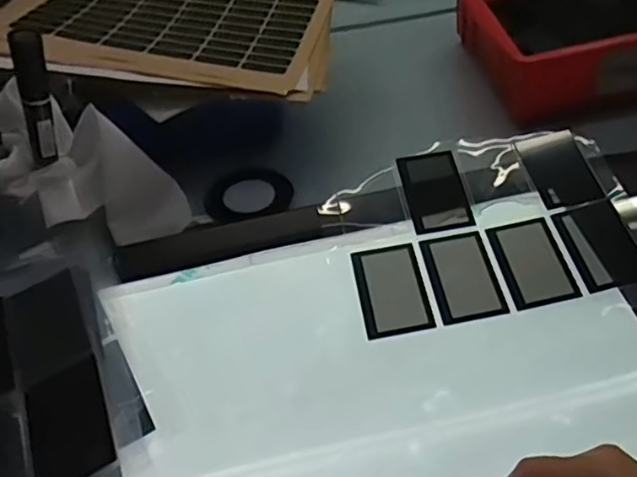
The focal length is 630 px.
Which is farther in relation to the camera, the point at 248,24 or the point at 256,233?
the point at 248,24

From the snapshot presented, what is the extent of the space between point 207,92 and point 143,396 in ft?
0.84

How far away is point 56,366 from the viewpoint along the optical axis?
0.46 metres

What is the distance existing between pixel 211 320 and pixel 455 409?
0.20 metres

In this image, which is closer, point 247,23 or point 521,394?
point 521,394

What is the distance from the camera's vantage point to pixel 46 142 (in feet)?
1.67

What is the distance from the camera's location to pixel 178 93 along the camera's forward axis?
555mm

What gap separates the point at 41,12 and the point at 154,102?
0.17m

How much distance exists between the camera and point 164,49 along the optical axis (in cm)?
59.7

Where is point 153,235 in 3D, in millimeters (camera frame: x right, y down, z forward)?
(-141, -2, 576)

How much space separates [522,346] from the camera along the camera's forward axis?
43.2 cm

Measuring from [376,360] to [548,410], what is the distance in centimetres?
12.3

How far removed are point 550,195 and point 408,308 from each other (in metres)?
0.17

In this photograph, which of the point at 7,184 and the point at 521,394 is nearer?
the point at 521,394

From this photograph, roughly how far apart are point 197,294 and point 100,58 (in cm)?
23.3

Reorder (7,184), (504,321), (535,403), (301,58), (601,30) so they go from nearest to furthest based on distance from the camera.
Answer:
(535,403), (504,321), (7,184), (301,58), (601,30)

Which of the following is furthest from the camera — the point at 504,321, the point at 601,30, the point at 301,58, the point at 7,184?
the point at 601,30

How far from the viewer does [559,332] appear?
1.423 ft

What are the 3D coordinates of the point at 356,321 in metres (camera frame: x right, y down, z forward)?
(0.030, 0.063, 0.473)

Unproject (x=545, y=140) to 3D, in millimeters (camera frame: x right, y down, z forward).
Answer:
(209, -91, 560)

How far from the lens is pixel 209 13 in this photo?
633 mm

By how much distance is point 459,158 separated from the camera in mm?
567

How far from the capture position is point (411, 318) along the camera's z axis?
46.8cm
